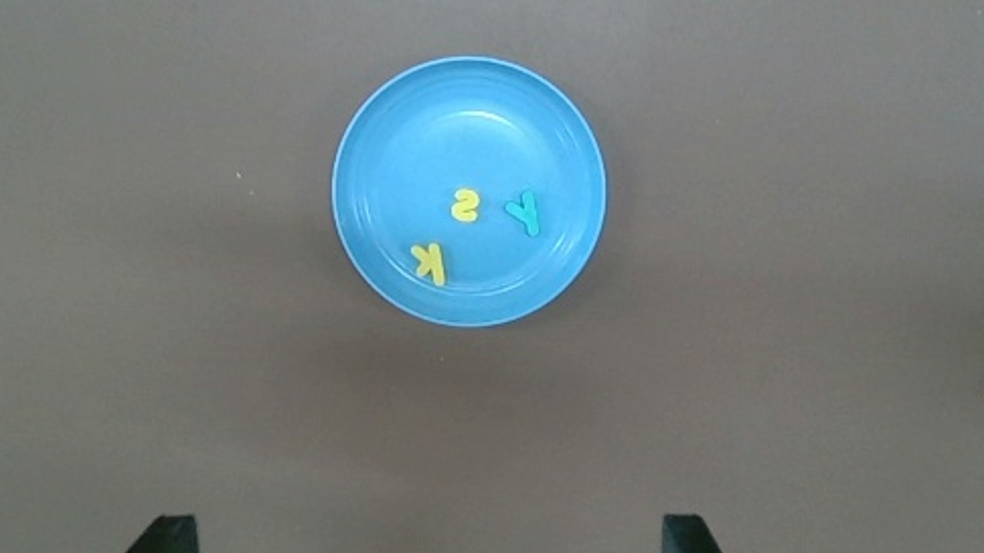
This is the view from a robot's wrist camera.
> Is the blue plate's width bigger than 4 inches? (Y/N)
Y
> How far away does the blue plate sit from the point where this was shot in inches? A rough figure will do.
23
